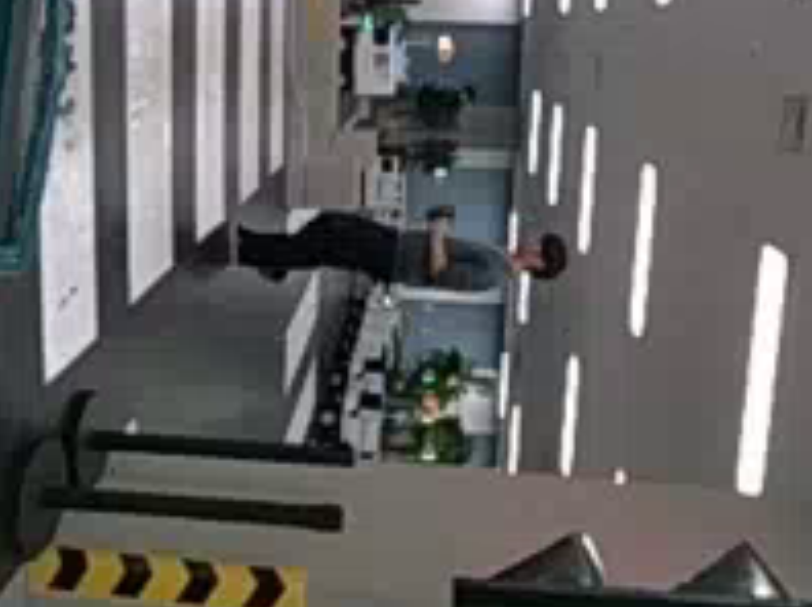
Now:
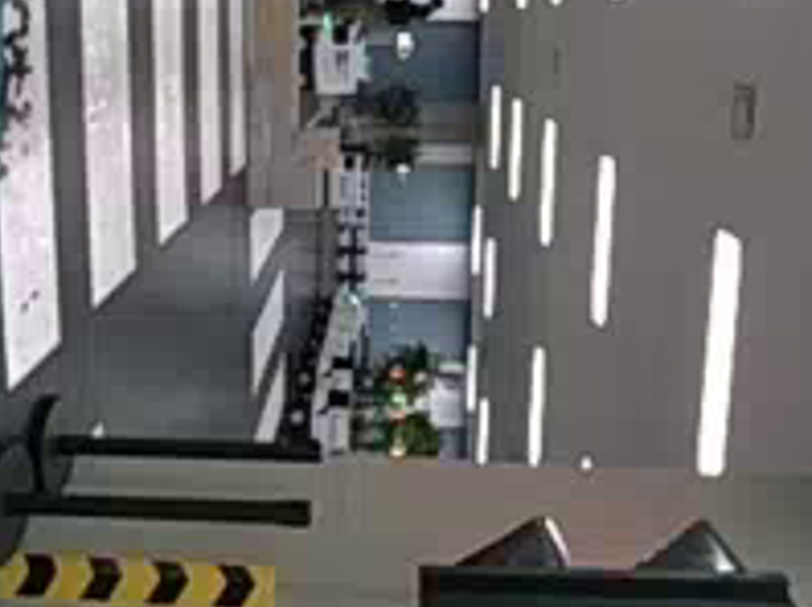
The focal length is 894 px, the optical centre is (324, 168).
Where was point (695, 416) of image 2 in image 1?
[735, 433]
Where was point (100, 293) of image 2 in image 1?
[137, 290]
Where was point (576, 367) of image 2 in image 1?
[612, 378]
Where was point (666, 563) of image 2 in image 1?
[706, 587]
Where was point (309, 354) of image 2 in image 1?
[341, 356]
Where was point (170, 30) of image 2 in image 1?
[212, 29]
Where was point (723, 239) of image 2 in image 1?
[770, 255]
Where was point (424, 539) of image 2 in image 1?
[455, 548]
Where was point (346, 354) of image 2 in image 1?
[378, 357]
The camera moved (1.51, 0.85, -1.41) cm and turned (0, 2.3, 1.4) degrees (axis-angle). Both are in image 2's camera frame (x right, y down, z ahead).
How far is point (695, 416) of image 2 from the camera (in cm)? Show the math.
Same point in image 1: (735, 433)
Lens distortion: small
Corrected for the turn = (735, 433) rotated by (0, -2.3, -1.4) degrees = (698, 419)
Disparity in x = 698 - 695 = 3 px, too small to triangulate
Estimated depth ~ 453.2 cm
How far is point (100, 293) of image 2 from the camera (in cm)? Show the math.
Same point in image 1: (137, 290)
Lens distortion: small
Corrected for the turn = (137, 290) rotated by (0, -2.3, -1.4) degrees = (102, 296)
Disparity in y = 296 - 293 = 3 px, too small to triangulate
Estimated depth ~ 339.1 cm
